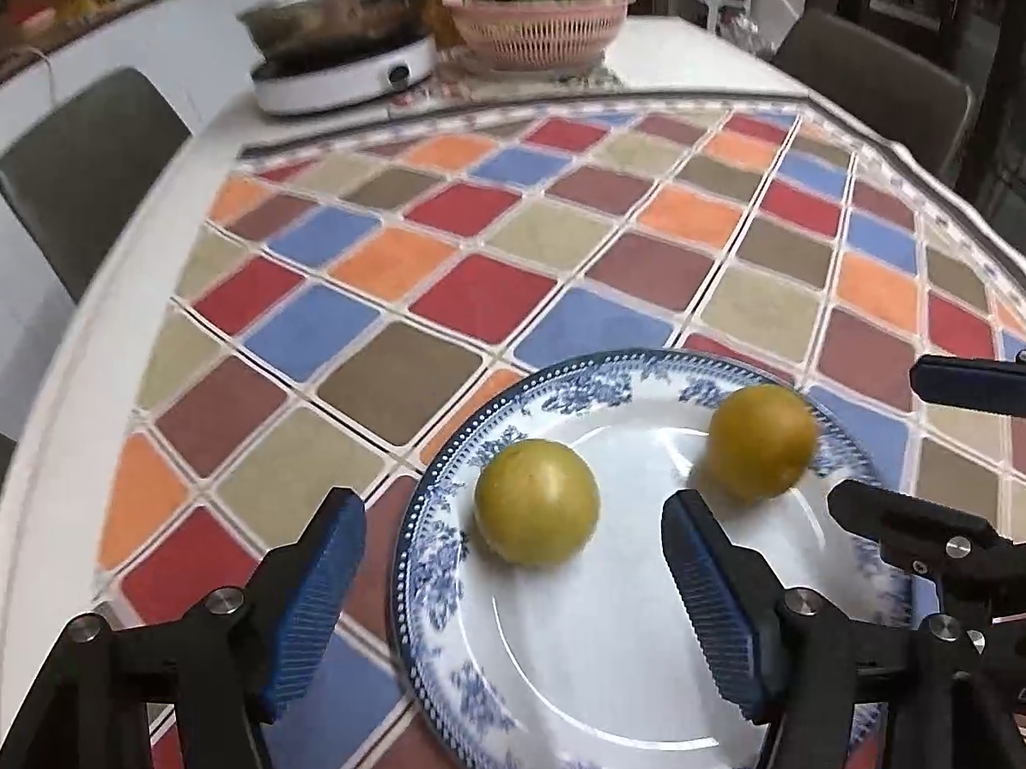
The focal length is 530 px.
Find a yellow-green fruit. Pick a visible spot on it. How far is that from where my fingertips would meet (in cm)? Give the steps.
Where the fingertips would meet: pixel (512, 499), depth: about 13.1 cm
Yellow-green fruit: pixel (536, 500), depth: about 18.0 cm
Ahead = object depth - fingertip depth = 18.0 - 13.1 = 4.9 cm
Right of the fingertips: about 0.8 cm
Down from the fingertips: about 1.4 cm
Distance = sqrt(ahead^2 + right^2 + down^2) = sqrt(4.9^2 + 0.8^2 + 1.4^2) = 5.2 cm
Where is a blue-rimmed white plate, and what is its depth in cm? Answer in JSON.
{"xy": [569, 682], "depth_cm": 16.7}
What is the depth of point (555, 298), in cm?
31.1
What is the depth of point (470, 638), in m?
0.176
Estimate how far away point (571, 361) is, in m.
0.257
